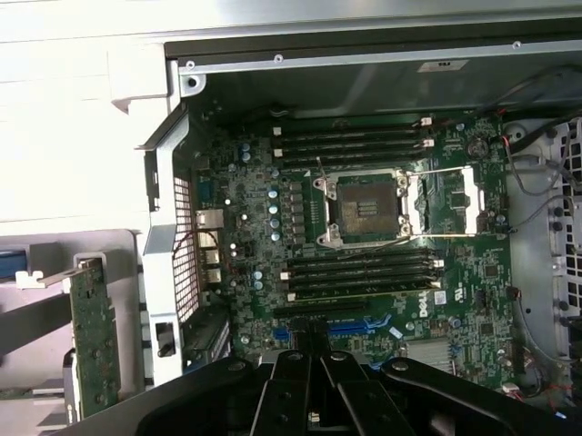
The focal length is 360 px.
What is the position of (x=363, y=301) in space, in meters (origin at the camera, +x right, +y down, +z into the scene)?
(0.073, 0.078, 0.355)

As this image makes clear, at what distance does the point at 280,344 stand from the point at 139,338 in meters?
0.147

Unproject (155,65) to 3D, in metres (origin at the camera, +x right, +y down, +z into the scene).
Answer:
(-0.075, -0.088, 0.198)

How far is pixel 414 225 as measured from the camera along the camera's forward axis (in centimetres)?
34.6

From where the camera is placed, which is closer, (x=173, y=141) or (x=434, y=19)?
(x=173, y=141)

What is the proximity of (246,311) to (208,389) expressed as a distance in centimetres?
27.4

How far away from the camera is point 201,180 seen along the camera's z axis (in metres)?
0.342

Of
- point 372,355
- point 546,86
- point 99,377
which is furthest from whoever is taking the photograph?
point 372,355

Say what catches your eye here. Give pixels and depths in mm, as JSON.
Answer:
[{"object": "bare processor socket", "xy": [365, 208], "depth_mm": 352}]

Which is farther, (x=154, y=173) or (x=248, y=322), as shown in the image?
(x=248, y=322)

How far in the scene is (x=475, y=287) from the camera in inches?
14.13

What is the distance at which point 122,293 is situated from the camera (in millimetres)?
367

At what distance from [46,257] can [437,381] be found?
37.3cm

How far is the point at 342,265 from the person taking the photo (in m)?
0.352

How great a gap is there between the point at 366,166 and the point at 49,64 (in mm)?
341

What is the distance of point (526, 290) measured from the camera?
0.375m

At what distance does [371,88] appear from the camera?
28.4 centimetres

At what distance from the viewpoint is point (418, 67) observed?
0.245 metres
